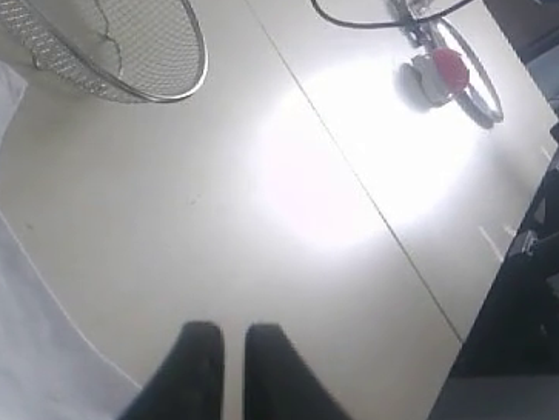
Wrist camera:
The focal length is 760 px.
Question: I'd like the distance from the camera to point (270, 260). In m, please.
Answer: 0.701 m.

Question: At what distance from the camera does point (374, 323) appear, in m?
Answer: 0.801 m.

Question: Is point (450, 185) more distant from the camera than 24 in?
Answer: Yes.

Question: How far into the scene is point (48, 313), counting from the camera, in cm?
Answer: 46.4 cm.

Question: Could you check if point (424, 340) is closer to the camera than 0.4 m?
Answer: No.

